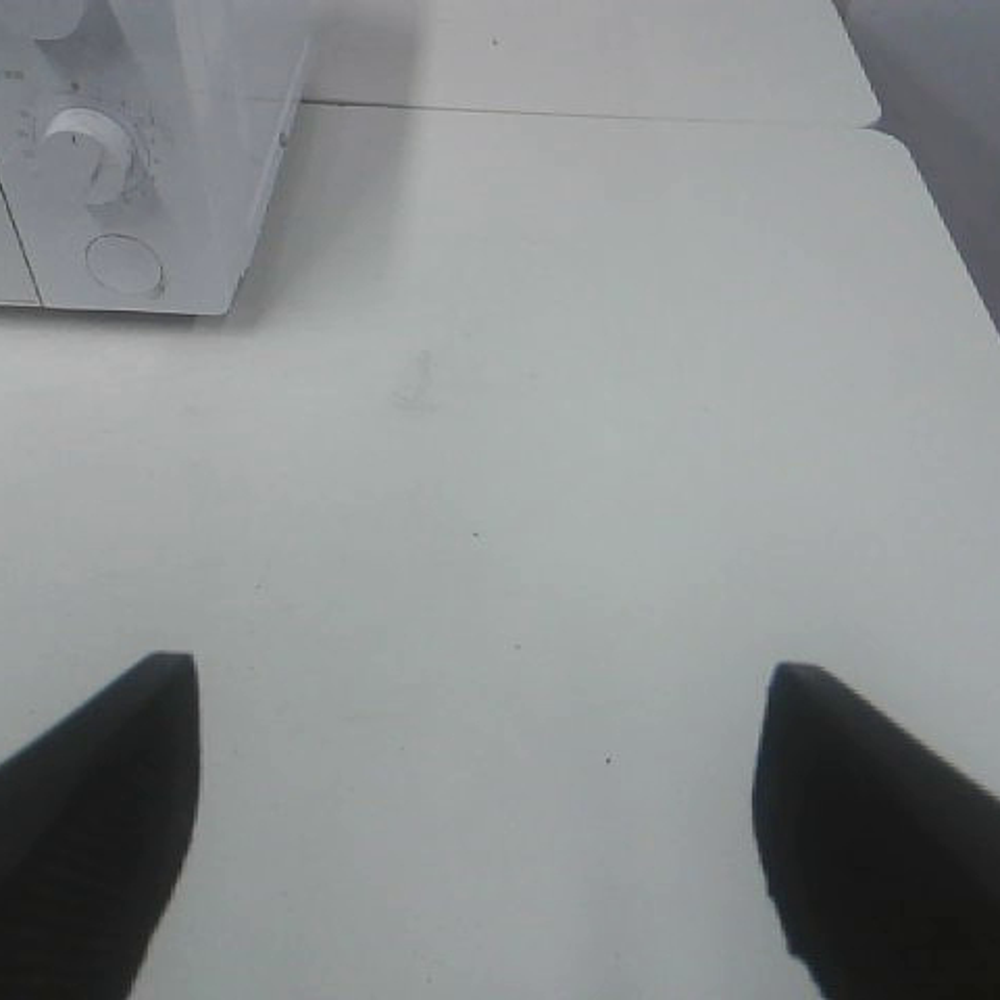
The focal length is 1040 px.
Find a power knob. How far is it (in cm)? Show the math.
Position in the image: (86, 151)
Edges: (77, 199), (99, 110)
Size in the image = √((99 - 77)² + (199 - 110)²) = 92 px
Actual size ≈ 3.9 cm
Distance from the camera = focal length × actual size / size in the image = 1040 × 3.9 / 92 = 44.1 cm
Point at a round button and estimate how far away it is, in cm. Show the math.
Position in the image: (123, 265)
Edges: (87, 259), (161, 270)
Size in the image = √((161 - 87)² + (270 - 259)²) = 75 px
Actual size ≈ 3.4 cm
Distance from the camera = focal length × actual size / size in the image = 1040 × 3.4 / 75 = 47.1 cm
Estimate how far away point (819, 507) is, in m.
0.462
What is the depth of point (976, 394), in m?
0.518
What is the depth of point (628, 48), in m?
0.755
